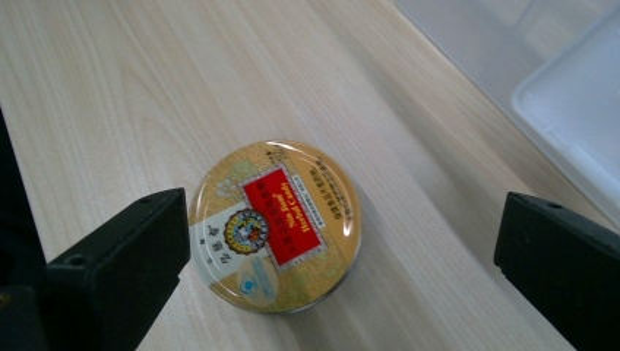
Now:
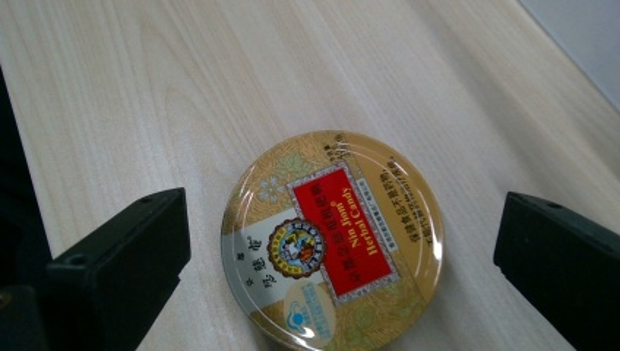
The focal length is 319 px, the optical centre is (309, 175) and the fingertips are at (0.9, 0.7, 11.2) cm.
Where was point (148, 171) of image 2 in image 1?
[129, 187]
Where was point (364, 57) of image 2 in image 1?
[304, 83]
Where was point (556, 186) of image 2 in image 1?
[460, 173]
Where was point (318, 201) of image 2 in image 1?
[263, 194]
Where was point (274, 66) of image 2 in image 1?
[231, 95]
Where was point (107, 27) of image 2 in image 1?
[93, 73]
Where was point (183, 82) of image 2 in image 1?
[157, 113]
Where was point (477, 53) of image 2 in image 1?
[394, 75]
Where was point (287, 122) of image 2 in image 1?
[242, 138]
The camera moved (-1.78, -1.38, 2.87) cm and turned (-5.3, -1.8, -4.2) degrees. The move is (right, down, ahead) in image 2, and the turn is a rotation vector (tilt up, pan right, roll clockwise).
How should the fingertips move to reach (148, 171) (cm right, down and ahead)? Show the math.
Match in image 1: (129, 187)
Lens distortion: small
Without the rotation = (129, 187) rotated by (5.3, 1.8, 4.2) degrees = (142, 145)
Shift in y = 145 − 171 = -26 px
Pixels from centre = 145 − 175 = -30 px
Depth = (focal length × move down − pixels from centre × move ahead) / shift = (319 × (-1.38) − (-30) × 2.87) / (-26) = (-440.22 − (-86.1)) / (-26) = -354.12 / (-26) = 13.6 cm
Right of the camera = (x − centre x) × depth / focal length = (148 − 309) × 13.6 / 319 = -6.9 cm
Down from the camera = (y − centre y) × depth / focal length = (171 − 175) × 13.6 / 319 = -0.2 cm
From the fingertips = (right, down, depth) − fingertips = (-6.9, -0.2, 13.6) − (0.9, 0.7, 11.2) = (-7.8, -0.9, 2.4) cm
If I closed now, would that point be between the fingertips? no
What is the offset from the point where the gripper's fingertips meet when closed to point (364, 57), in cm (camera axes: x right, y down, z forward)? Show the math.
Match in image 1: (304, 83)
Lens distortion: small
Without the rotation = (304, 83) rotated by (5.3, 1.8, 4.2) degrees = (322, 50)
Shift in x = 322 − 364 = -42 px
Pixels from centre = 322 − 309 = 13 px
Depth = (focal length × move right − pixels from centre × move ahead) / shift = (319 × (-1.78) − 13 × 2.87) / (-42) = (-567.82 − 37.31) / (-42) = -605.13 / (-42) = 14.4 cm
Right of the camera = (x − centre x) × depth / focal length = (364 − 309) × 14.4 / 319 = 2.5 cm
Down from the camera = (y − centre y) × depth / focal length = (57 − 175) × 14.4 / 319 = -5.3 cm
From the fingertips = (right, down, depth) − fingertips = (2.5, -5.3, 14.4) − (0.9, 0.7, 11.2) = (1.6, -6.0, 3.2) cm
If I closed now, would that point be between the fingertips? no
